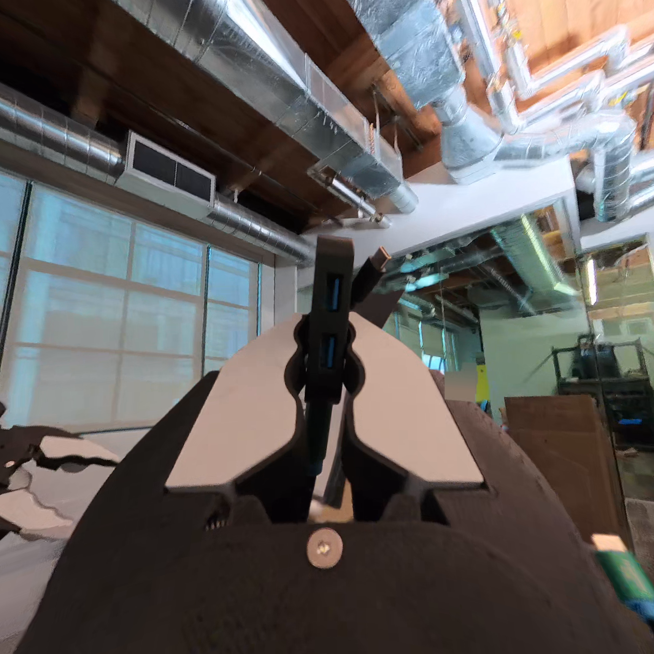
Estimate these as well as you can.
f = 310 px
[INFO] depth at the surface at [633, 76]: 1.88 m
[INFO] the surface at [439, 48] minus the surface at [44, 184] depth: -0.92 m
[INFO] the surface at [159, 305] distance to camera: 3.19 m
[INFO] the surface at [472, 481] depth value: 0.06 m
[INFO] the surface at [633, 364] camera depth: 4.79 m
